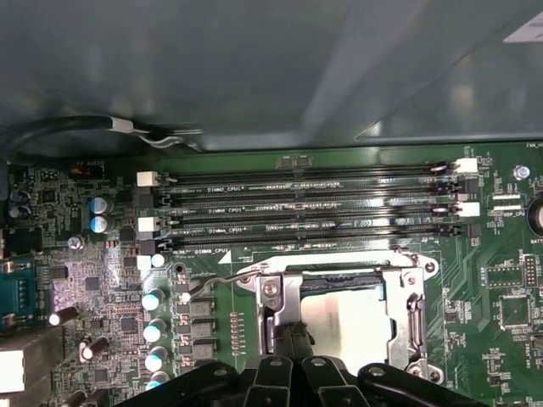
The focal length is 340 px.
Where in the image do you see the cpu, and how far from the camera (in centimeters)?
[352,317], 16.2 centimeters

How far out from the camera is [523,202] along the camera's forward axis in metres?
0.175

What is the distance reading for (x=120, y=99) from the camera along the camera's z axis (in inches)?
4.09

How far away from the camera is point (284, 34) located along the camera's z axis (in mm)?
70

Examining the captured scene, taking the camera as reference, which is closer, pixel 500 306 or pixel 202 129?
pixel 202 129

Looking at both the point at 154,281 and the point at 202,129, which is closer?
the point at 202,129

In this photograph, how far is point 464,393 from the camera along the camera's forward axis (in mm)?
173

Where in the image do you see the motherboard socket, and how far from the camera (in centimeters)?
(413, 298), 16.6 centimeters

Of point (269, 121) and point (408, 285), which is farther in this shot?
point (408, 285)

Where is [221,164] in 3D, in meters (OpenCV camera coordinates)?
(-0.025, -0.022, 0.168)

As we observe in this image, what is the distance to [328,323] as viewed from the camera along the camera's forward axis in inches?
6.40

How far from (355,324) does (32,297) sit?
0.158m

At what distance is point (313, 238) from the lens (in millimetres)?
169

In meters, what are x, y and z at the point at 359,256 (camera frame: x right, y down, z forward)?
(0.045, 0.024, 0.169)

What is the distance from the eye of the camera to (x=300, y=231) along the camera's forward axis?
169mm

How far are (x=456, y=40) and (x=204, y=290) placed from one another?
5.57 inches

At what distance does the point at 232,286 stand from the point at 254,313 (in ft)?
0.058

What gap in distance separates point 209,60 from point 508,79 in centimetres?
8.2

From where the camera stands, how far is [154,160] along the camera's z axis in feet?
0.549
